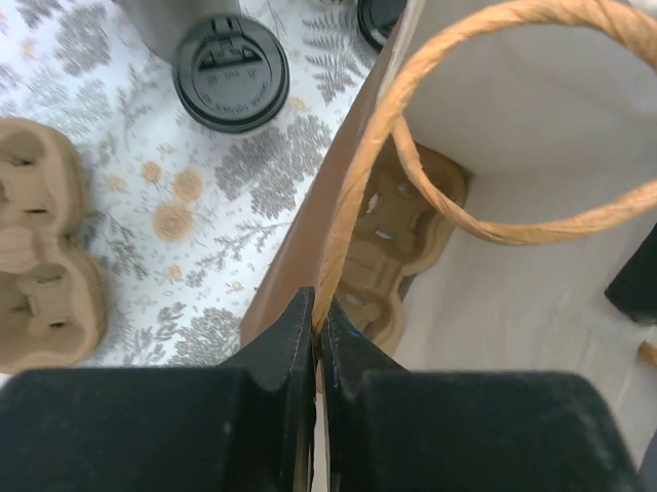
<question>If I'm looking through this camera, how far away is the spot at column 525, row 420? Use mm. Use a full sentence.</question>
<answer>The image puts the spot at column 525, row 420 at a depth of 31 mm.</answer>
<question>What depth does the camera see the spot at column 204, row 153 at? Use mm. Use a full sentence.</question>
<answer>The range from the camera to the spot at column 204, row 153 is 417 mm.</answer>
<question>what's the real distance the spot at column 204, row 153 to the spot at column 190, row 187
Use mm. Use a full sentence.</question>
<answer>The segment joining the spot at column 204, row 153 and the spot at column 190, row 187 has a length of 38 mm.</answer>
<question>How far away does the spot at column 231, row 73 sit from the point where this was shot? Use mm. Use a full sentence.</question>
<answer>Measured from the camera, the spot at column 231, row 73 is 303 mm away.</answer>
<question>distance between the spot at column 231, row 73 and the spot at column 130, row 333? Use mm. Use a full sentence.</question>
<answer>The real-world distance between the spot at column 231, row 73 and the spot at column 130, row 333 is approximately 282 mm.</answer>
